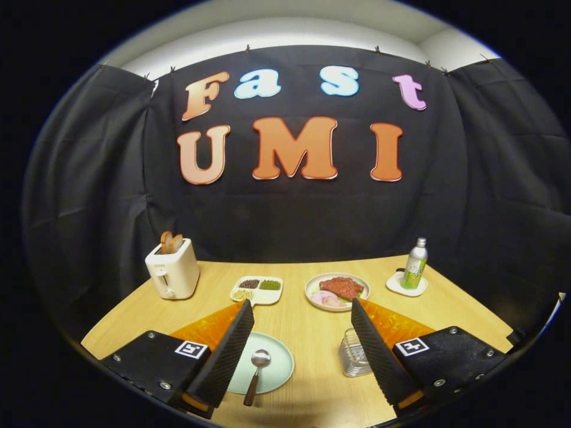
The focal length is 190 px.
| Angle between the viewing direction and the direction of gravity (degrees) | 79 deg |
